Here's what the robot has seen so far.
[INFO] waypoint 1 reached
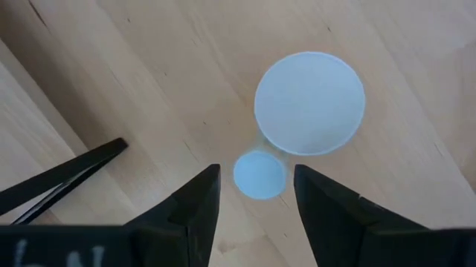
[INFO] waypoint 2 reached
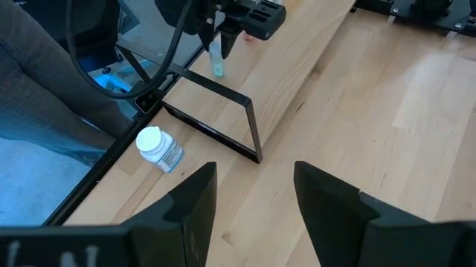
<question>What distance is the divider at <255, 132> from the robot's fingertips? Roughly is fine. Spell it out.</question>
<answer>eighteen centimetres</answer>
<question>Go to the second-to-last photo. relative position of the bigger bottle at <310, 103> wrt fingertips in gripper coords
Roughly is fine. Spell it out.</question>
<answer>right by two centimetres; up by three centimetres; forward by zero centimetres</answer>
